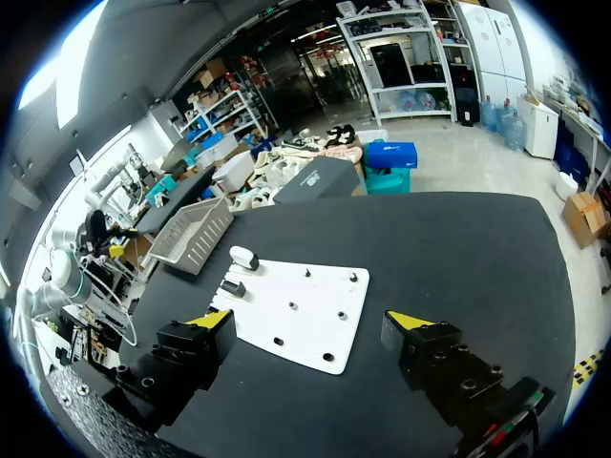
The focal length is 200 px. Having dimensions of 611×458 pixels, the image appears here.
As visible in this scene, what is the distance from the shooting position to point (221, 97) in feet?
8.931

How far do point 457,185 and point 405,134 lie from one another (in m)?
1.242

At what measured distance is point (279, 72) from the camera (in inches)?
115.37

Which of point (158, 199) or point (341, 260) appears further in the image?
point (158, 199)

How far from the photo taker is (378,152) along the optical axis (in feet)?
3.752

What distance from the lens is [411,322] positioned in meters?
0.083

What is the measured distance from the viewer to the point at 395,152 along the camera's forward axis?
1094 millimetres

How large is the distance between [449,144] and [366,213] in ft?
7.042

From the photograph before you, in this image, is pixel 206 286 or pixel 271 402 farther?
pixel 206 286

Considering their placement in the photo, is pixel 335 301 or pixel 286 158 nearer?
pixel 335 301

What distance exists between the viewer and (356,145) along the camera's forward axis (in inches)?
44.55

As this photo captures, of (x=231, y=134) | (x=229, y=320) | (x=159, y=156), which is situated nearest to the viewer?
(x=229, y=320)

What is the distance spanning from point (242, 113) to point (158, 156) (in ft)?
7.623

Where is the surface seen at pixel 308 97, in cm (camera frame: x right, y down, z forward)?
(-1.9, -297.9, 346.7)

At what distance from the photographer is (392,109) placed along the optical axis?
2361mm

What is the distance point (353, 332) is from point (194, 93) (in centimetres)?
488.1

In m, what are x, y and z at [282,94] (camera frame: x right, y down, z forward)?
(-0.580, -3.047, 3.411)

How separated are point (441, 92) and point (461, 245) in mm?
2976

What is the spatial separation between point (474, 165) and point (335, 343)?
2.027 metres

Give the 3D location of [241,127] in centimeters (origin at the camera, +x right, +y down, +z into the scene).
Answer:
(-124.4, -203.9, 309.4)

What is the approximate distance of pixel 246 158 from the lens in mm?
1786

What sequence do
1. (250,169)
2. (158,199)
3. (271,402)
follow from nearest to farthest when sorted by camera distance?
(271,402), (158,199), (250,169)

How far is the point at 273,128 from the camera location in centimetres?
340.4
